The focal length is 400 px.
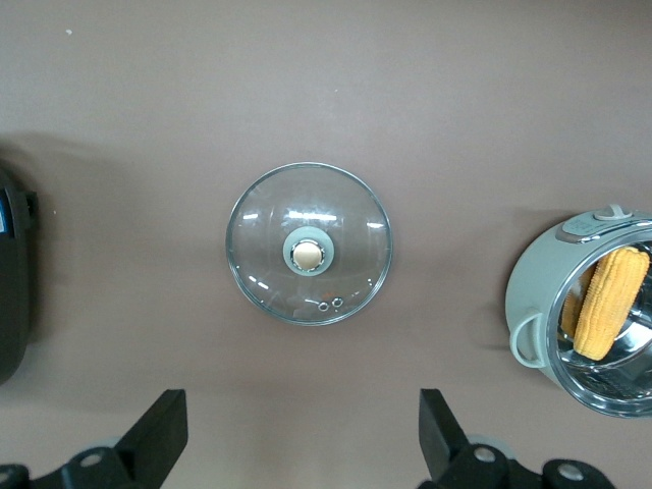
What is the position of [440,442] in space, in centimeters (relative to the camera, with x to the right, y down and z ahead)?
(3.4, 5.9, 12.0)

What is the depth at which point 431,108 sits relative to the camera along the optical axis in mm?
533

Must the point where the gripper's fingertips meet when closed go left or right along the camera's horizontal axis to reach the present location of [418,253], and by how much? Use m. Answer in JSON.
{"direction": "right", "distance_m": 0.139}

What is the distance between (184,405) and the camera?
17.4 cm

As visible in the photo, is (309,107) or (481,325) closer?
(309,107)

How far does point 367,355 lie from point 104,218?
17.12 inches

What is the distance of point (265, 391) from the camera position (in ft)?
2.017

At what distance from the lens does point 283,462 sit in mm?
639

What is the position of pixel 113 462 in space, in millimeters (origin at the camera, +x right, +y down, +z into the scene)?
(-57, 56, 103)

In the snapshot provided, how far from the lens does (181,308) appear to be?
0.589 meters

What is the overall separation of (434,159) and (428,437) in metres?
0.459

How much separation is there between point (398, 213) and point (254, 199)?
206 mm

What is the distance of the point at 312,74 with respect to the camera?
525 millimetres

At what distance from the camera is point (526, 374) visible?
60.8 centimetres

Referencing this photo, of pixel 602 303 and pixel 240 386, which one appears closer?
pixel 602 303

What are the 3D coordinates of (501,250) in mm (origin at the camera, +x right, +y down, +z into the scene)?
(250, 2, 571)

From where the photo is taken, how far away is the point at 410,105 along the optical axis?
1.746ft

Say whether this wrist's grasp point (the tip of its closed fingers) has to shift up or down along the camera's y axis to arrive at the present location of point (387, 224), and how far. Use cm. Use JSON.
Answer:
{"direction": "up", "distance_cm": 9.7}

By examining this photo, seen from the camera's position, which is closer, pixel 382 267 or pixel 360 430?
pixel 382 267

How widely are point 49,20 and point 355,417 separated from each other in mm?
704

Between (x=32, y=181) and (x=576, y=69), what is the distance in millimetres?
765

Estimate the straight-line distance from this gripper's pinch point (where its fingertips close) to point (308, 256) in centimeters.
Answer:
36.3

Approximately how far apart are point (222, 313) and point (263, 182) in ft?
0.670

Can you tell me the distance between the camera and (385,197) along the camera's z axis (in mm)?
557

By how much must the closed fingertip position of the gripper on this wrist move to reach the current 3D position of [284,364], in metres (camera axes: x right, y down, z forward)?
(-0.058, 0.115, 0.442)
